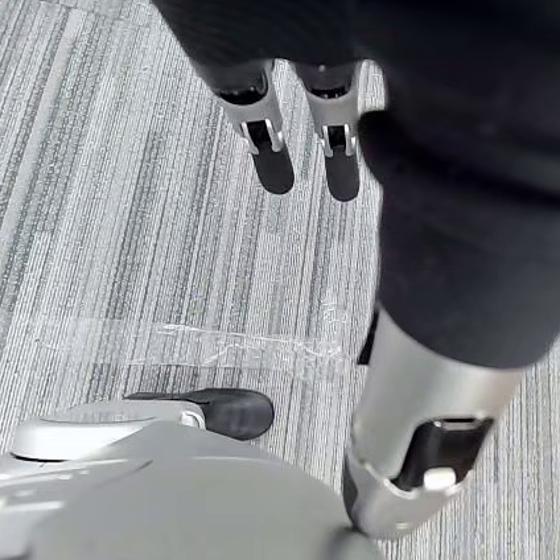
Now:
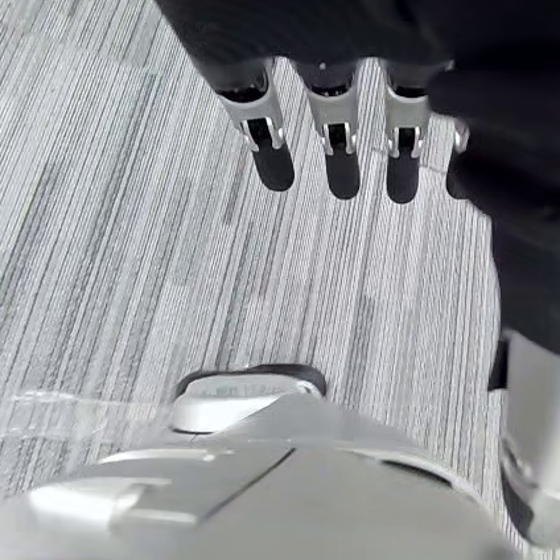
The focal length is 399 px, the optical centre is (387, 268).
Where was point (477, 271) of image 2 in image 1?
hidden
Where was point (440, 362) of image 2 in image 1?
hidden
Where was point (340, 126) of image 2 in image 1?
on the gripper
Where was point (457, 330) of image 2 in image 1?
hidden
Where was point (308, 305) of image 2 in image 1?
hidden
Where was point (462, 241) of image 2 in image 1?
hidden
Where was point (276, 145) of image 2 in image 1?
on the gripper
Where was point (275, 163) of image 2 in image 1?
on the gripper
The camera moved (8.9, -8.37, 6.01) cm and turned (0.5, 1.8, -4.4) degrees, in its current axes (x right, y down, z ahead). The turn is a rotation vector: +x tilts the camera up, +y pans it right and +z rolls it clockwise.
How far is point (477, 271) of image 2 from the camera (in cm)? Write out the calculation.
Match in image 1: hidden, so can't triangulate
Depth ≈ 73.1 cm
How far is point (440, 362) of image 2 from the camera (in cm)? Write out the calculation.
Match in image 1: hidden, so can't triangulate
Depth ≈ 66.0 cm
